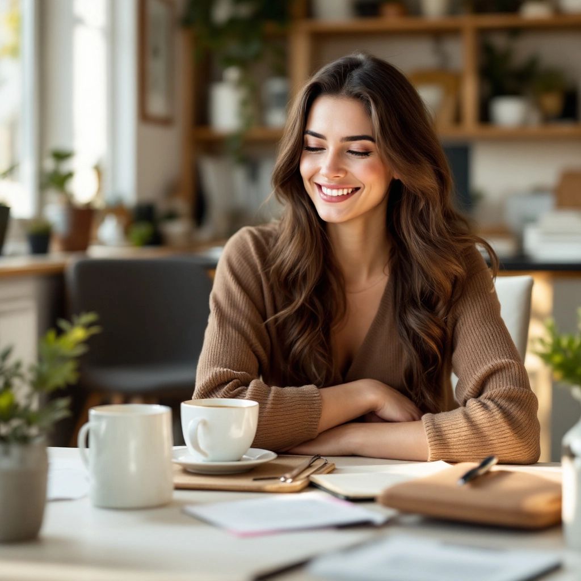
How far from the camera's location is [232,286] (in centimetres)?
174

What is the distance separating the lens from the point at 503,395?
150cm

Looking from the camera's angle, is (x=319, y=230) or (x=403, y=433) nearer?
(x=403, y=433)

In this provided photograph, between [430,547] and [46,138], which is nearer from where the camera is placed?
[430,547]

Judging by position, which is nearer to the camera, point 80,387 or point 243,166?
point 80,387

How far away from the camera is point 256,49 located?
16.1 feet

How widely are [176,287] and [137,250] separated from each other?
64 centimetres

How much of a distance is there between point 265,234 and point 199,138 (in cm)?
337

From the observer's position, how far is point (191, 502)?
3.46ft

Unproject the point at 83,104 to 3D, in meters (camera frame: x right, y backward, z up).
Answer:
(-0.89, -4.08, 0.80)

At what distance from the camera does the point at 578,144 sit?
5082 millimetres

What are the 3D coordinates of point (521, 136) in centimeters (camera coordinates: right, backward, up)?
(121, -495, 81)

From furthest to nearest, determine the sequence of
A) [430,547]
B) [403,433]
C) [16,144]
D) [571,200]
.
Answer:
[571,200]
[16,144]
[403,433]
[430,547]

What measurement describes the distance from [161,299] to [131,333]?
15 cm

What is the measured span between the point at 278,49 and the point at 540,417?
299 cm

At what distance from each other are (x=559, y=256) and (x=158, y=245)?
1794 millimetres

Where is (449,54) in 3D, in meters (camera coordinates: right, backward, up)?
(0.87, -5.18, 1.29)

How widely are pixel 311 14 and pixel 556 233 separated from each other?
2476 millimetres

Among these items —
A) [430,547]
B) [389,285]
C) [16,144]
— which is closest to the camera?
[430,547]

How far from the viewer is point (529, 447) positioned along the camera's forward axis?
1449mm

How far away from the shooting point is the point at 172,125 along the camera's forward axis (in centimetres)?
495

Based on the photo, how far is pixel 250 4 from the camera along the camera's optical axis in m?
4.91

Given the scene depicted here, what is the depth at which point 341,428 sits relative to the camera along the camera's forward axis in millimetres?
1475
